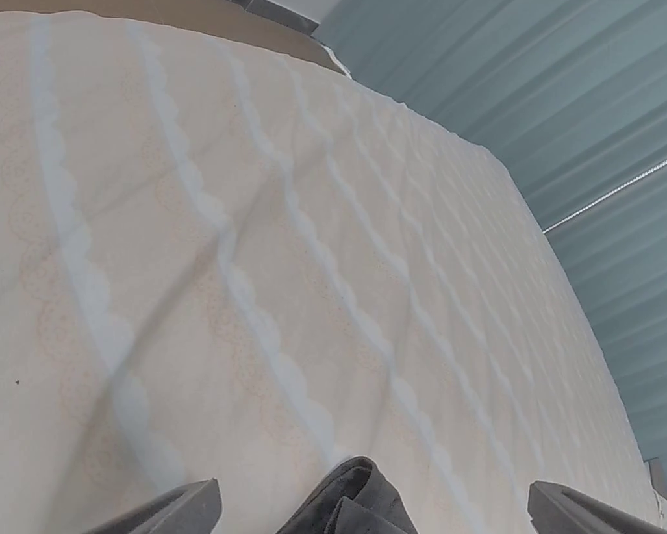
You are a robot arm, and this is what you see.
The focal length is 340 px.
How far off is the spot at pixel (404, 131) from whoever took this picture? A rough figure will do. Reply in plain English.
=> The range from the camera to the spot at pixel (404, 131) is 0.51 m.
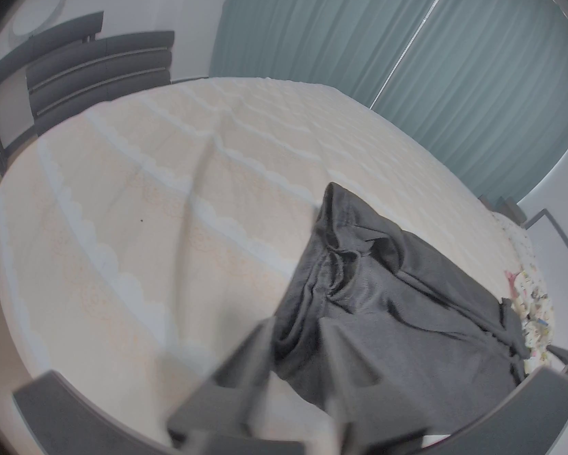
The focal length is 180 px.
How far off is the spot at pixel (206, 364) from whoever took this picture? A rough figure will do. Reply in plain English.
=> The range from the camera to the spot at pixel (206, 364) is 0.07 m.
